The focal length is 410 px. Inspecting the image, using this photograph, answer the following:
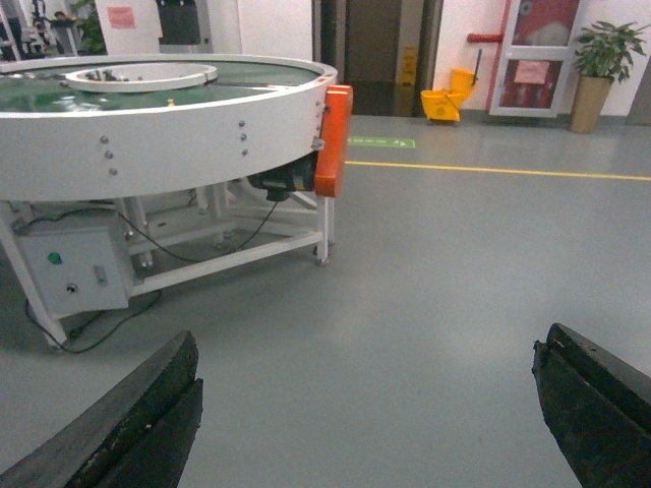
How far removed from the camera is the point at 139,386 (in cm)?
7.6

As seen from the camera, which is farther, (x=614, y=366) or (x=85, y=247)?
(x=85, y=247)

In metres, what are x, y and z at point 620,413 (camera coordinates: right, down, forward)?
(0.053, 0.029, 0.075)

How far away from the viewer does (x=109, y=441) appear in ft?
0.230

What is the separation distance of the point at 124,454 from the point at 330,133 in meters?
1.592

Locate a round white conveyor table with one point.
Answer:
[163,122]

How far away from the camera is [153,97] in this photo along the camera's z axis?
58.90 inches

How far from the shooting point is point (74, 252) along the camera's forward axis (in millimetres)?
1302

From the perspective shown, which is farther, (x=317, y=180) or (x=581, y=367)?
(x=317, y=180)

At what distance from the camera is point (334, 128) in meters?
1.579

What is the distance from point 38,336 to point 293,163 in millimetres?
1173

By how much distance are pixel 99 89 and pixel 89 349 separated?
0.969 meters

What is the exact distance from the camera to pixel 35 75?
75.71 inches

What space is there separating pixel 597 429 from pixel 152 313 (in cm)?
178.6

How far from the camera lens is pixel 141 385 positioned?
0.076m

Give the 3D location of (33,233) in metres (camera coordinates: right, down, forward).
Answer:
(-0.923, -0.064, 1.260)

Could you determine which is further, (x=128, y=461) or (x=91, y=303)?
(x=91, y=303)

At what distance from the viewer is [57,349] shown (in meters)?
1.492
